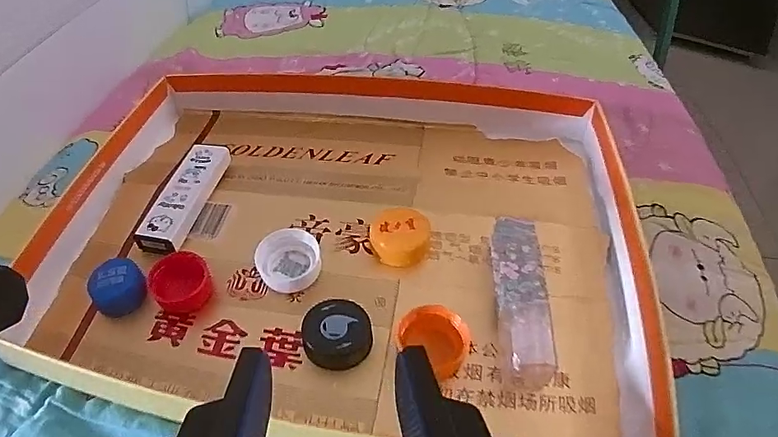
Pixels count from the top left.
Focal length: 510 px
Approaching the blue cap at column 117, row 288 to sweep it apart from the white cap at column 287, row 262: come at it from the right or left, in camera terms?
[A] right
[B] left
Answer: [A] right
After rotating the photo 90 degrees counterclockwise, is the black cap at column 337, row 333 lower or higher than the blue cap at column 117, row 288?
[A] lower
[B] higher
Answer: [B] higher
